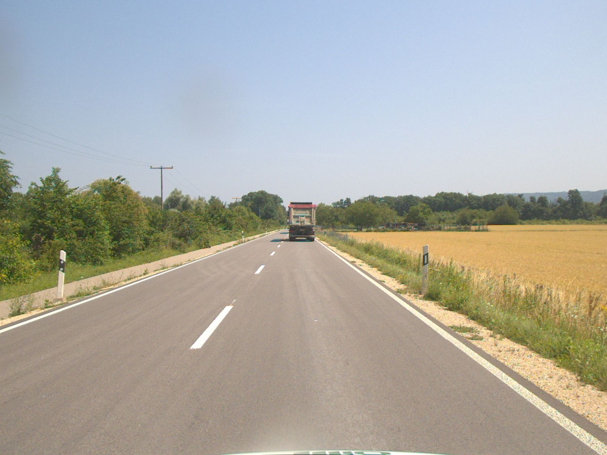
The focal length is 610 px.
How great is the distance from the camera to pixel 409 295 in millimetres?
13875

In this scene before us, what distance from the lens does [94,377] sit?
632 centimetres

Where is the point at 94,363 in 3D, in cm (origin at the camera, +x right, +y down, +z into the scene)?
(-241, 149, 712)

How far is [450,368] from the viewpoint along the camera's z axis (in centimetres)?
678

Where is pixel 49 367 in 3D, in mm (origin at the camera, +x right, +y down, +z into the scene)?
(-2881, 1513, 6979)

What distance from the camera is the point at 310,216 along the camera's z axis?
57.6 meters

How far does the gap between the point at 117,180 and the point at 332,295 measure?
21.5 m

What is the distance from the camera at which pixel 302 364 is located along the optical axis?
6.77 meters

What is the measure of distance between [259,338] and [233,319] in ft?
5.31

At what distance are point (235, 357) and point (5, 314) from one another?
886 cm

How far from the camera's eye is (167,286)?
16555 mm

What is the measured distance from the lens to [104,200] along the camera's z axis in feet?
105

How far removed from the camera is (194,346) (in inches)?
307

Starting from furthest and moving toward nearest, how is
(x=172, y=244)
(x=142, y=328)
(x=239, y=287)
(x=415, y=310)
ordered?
(x=172, y=244) > (x=239, y=287) > (x=415, y=310) > (x=142, y=328)

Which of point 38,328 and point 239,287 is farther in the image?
point 239,287

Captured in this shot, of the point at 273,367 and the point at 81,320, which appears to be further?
the point at 81,320

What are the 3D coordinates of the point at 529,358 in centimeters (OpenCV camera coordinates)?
(278, 154, 754)

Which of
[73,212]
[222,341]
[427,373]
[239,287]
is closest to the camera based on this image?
[427,373]

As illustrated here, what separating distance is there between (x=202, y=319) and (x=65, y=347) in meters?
2.47

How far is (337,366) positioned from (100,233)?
939 inches

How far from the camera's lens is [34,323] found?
34.7 ft

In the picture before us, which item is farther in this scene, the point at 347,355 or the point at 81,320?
the point at 81,320

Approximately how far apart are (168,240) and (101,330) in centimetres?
3517
